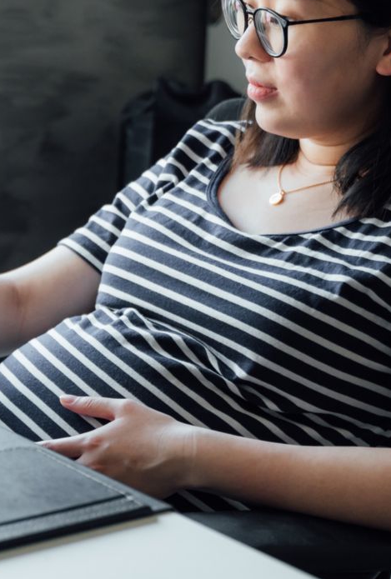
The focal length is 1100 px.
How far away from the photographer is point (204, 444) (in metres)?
1.15

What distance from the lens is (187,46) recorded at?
2755 mm

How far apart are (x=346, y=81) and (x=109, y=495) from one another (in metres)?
0.68

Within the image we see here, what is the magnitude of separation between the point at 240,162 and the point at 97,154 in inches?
49.6

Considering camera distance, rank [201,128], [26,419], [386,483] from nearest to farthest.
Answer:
1. [386,483]
2. [26,419]
3. [201,128]

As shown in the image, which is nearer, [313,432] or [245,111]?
[313,432]

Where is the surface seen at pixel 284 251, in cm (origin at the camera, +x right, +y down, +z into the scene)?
(11, -5, 130)

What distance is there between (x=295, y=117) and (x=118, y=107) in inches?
56.3

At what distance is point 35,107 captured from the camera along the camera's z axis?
2.61 metres

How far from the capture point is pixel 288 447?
1.15 m

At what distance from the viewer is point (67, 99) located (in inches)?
104

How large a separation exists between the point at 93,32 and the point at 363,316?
1618 mm

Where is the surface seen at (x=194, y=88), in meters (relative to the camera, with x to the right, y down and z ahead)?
(0.00, -0.51, 2.78)

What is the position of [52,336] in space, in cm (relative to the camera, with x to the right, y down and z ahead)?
(-18, 6, 139)

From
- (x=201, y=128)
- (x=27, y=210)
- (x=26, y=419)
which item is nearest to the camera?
(x=26, y=419)

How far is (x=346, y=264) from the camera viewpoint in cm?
124

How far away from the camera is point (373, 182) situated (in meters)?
1.28

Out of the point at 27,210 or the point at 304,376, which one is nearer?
the point at 304,376

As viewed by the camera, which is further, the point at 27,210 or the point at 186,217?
the point at 27,210

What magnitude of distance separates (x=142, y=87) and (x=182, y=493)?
1.68 metres

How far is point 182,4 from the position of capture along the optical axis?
2.72 metres

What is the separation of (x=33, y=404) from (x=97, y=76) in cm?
150

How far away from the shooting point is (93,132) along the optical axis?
271 centimetres
